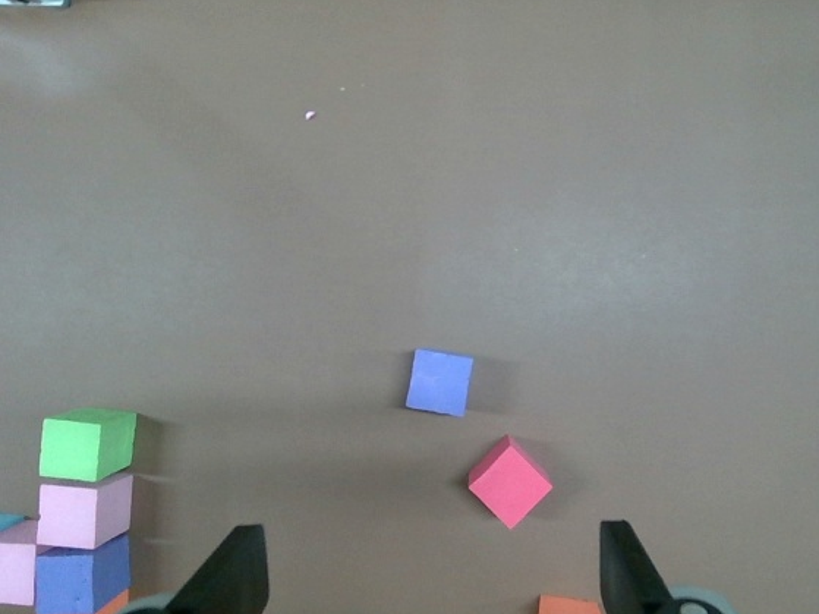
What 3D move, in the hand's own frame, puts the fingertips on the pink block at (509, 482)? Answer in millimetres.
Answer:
right 50, down 140, forward 375
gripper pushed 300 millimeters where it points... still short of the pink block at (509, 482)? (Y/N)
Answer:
Y
